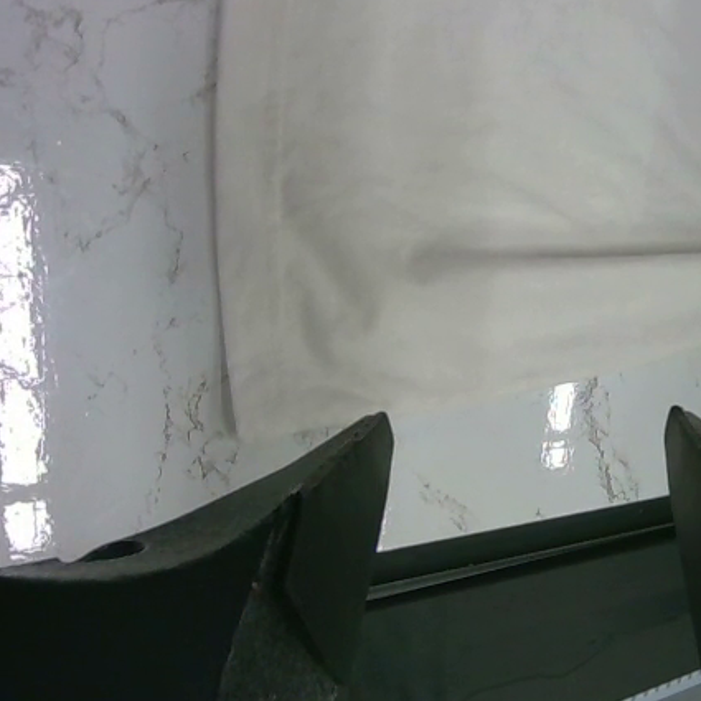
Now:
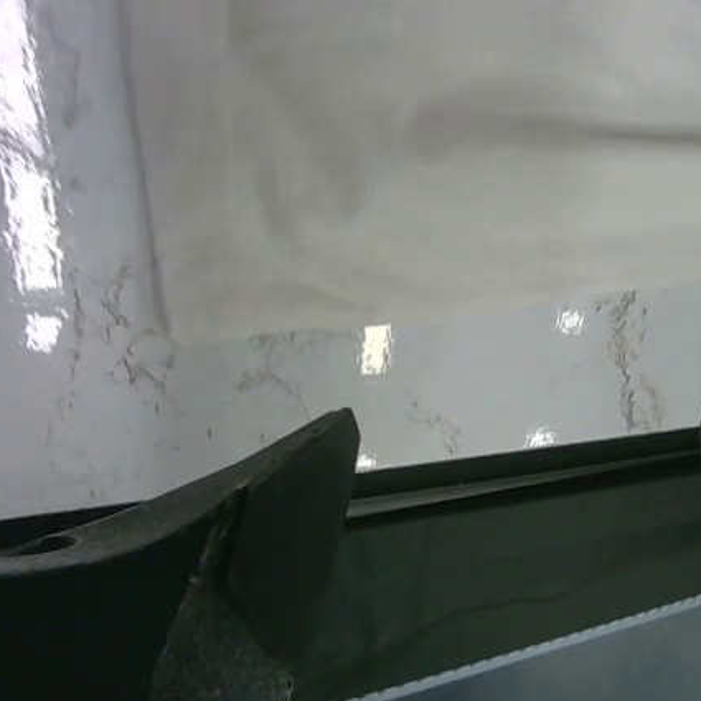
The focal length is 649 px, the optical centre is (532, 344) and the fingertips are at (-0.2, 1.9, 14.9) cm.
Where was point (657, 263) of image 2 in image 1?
[610, 352]
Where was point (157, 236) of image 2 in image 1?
[228, 356]
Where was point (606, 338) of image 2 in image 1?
[578, 419]
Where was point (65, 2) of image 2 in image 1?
[175, 200]
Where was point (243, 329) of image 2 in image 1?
[290, 426]
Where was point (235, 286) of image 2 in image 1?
[284, 391]
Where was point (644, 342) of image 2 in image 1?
[611, 420]
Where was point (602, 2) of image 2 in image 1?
[539, 164]
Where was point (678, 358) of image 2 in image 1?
[642, 433]
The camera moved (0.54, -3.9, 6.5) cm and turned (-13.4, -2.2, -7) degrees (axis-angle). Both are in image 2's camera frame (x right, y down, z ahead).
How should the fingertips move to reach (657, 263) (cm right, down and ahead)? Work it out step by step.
Same point in image 1: (610, 352)
Lens distortion: small
Without the rotation = (610, 352) rotated by (13.4, 2.2, 7) degrees = (645, 209)
Shift in y = 209 - 263 = -54 px
Pixels from centre = 209 - 344 = -135 px
Depth = (focal length * move down - pixels from centre * move ahead) / shift = (649 * (-3.9) - (-135) * 6.5) / (-54) = (-2531.1 - (-877.5)) / (-54) = -1653.6 / (-54) = 30.6 cm
Right of the camera = (x - centre x) * depth / focal length = (657 - 532) * 30.6 / 649 = 5.9 cm
Down from the camera = (y - centre y) * depth / focal length = (263 - 344) * 30.6 / 649 = -3.8 cm
Offset = (right, down, depth) - fingertips = (5.9, -3.8, 30.6) - (-0.2, 1.9, 14.9) = (6.1, -5.7, 15.7) cm
Between the fingers? no
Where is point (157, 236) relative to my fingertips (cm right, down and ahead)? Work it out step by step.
Same point in image 1: (228, 356)
Lens distortion: small
Without the rotation = (228, 356) rotated by (13.4, 2.2, 7) degrees = (260, 167)
Shift in x = 260 - 157 = 103 px
Pixels from centre = 260 - 532 = -272 px
Depth = (focal length * move right - pixels from centre * move ahead) / shift = (649 * 0.54 - (-272) * 6.5) / 103 = (350.46 - (-1768)) / 103 = 2118.46 / 103 = 20.6 cm
Right of the camera = (x - centre x) * depth / focal length = (157 - 532) * 20.6 / 649 = -11.9 cm
Down from the camera = (y - centre y) * depth / focal length = (236 - 344) * 20.6 / 649 = -3.4 cm
Offset = (right, down, depth) - fingertips = (-11.9, -3.4, 20.6) - (-0.2, 1.9, 14.9) = (-11.7, -5.3, 5.7) cm
Between the fingers? no
